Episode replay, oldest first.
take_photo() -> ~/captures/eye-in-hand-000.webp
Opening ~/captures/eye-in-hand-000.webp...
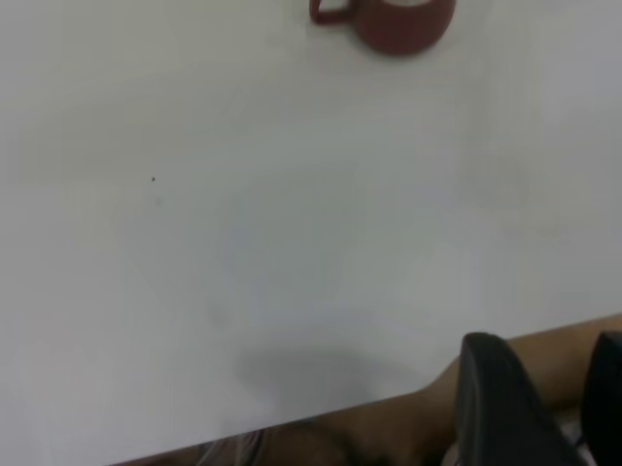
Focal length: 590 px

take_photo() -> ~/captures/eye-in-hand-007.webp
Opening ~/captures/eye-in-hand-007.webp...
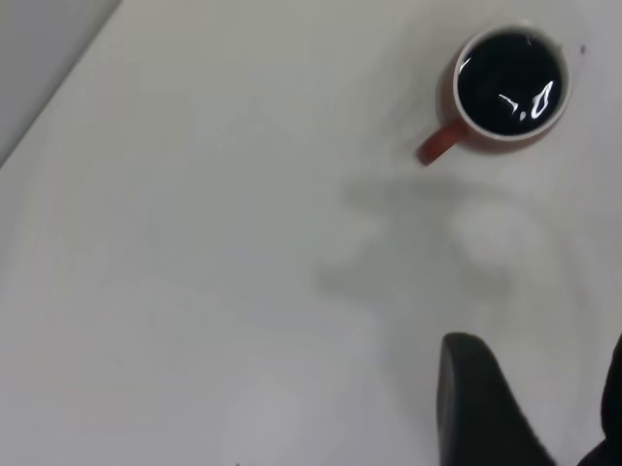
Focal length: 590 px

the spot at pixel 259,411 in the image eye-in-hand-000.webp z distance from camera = 485 millimeters.
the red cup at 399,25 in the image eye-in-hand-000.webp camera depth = 515 millimeters.
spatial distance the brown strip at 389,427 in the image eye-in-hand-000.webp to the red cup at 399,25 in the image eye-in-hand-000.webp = 337 millimeters.
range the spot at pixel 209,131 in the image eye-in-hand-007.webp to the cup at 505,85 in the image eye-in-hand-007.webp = 255 millimeters.
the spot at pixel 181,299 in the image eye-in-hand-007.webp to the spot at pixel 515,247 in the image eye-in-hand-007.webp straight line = 303 millimeters.
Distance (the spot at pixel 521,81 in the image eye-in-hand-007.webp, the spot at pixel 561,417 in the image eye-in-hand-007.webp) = 283 millimeters.
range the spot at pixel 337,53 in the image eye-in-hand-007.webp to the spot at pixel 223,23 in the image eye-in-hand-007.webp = 104 millimeters.
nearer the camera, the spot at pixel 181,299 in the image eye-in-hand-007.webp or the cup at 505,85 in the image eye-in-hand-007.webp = The cup at 505,85 in the image eye-in-hand-007.webp.
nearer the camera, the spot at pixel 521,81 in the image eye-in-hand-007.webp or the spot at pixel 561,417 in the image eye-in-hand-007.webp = The spot at pixel 521,81 in the image eye-in-hand-007.webp.
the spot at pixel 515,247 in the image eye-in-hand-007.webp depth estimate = 504 millimeters.
